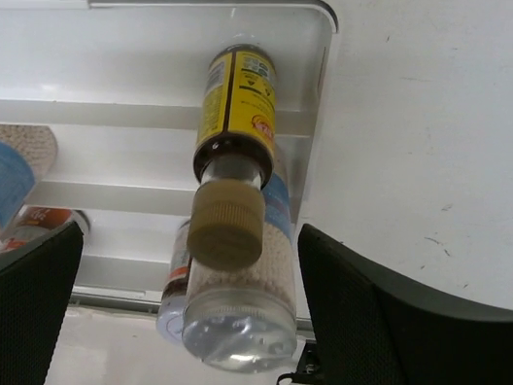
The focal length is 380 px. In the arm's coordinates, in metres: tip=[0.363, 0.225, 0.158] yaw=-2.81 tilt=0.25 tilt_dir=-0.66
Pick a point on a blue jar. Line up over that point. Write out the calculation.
Blue jar: pixel (250, 309)
Going straight down, the gripper lands at: (189, 230)
Error right in the image: about 0.028 m
Error up in the image: about -0.045 m
Image right, in the arm's axes = (cos(yaw), sin(yaw)) = (cos(-2.81), sin(-2.81)) = (-0.946, -0.326)
Image up, in the arm's axes = (-sin(yaw), cos(yaw)) = (0.326, -0.946)
Move = error right * image right + error up * image up = 0.028 * (-0.946, -0.326) + (-0.045) * (0.326, -0.946) = (-0.041, 0.033) m
Target = tip + move = (0.363, 0.225) + (-0.041, 0.033) = (0.322, 0.258) m
Length of the move = sqrt((-0.041)^2 + 0.033^2) = 0.053 m
Already lined up (within 0.02 m)? 0.053 >= 0.02, so no
